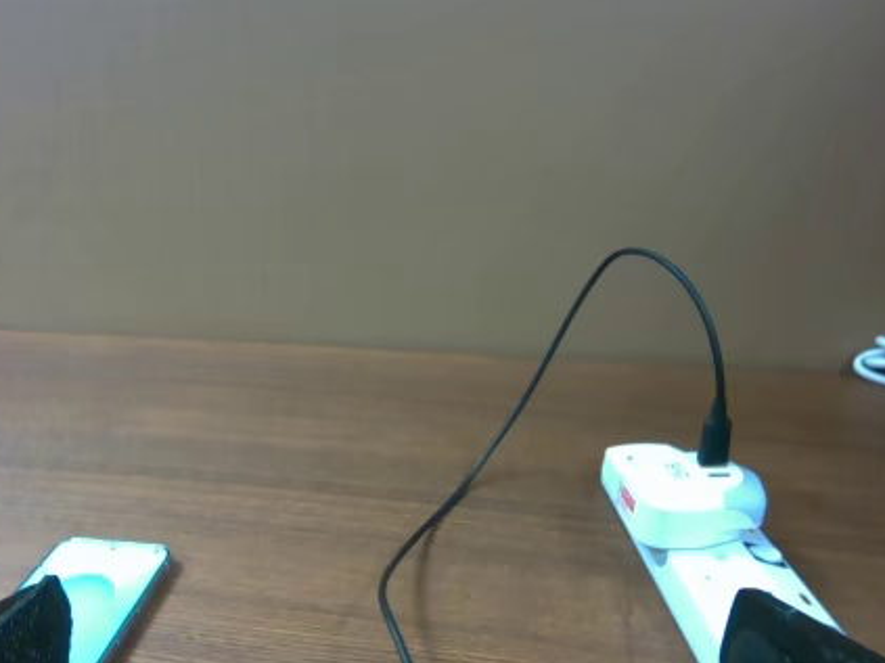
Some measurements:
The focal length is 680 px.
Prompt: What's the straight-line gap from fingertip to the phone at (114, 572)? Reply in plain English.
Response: The fingertips are 12.3 inches from the phone at (114, 572).

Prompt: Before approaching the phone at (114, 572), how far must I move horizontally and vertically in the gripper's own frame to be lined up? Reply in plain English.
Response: The in-plane displacement from the gripper axis to the phone at (114, 572) amounts to 6.0 inches left and 6.9 inches down.

